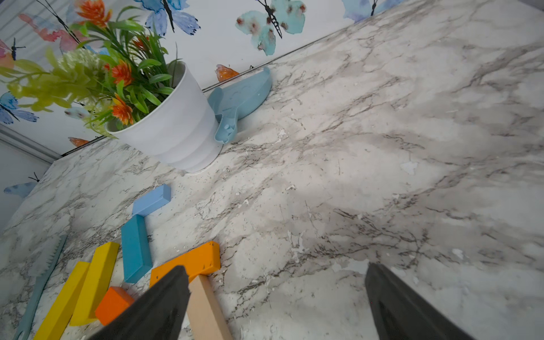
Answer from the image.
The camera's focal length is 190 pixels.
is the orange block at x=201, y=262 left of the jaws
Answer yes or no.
Yes

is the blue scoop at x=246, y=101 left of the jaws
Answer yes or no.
Yes

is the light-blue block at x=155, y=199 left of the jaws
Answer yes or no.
Yes

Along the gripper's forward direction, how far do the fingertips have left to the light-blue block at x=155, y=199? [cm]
18.3 cm

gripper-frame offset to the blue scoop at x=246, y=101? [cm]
Left by 4.8 cm, up by 4.0 cm, forward by 27.4 cm

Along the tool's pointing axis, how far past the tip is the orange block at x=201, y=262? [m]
0.082 m

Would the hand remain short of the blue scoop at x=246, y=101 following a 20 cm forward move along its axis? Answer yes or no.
Yes

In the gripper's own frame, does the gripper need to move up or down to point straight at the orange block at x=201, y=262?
Down

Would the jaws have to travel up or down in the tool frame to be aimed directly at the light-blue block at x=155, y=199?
Down

